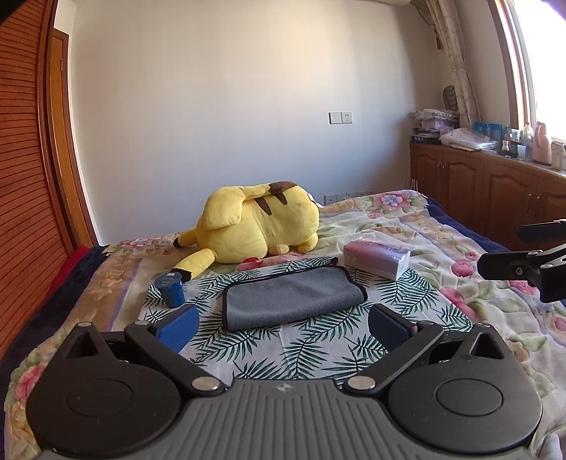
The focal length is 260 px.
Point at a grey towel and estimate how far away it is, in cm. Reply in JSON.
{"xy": [294, 295], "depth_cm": 56.1}
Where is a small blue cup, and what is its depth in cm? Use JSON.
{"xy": [172, 288], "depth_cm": 54.8}
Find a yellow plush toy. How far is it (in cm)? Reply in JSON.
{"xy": [255, 226], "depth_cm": 77.3}
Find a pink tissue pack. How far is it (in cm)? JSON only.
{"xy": [375, 260], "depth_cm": 60.2}
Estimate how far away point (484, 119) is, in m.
1.30
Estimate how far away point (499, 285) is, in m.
0.51
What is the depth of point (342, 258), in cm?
70.6
